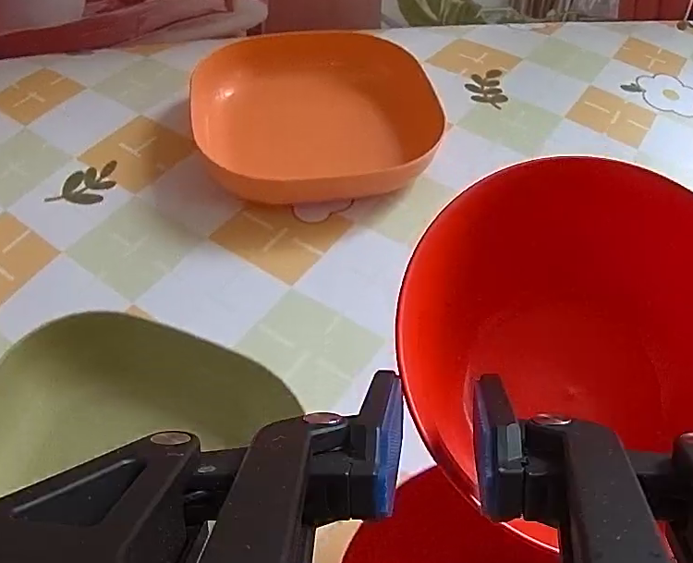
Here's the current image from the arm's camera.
[request] At what distance from the camera does the spot at (596, 135) appear? Reply in plain English.
[reply] I'd estimate 17.2 inches.
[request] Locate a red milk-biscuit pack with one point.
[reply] I don't see the red milk-biscuit pack anywhere in the frame.
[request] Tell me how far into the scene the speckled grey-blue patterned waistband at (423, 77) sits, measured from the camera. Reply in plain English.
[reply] I don't see any speckled grey-blue patterned waistband in this image.
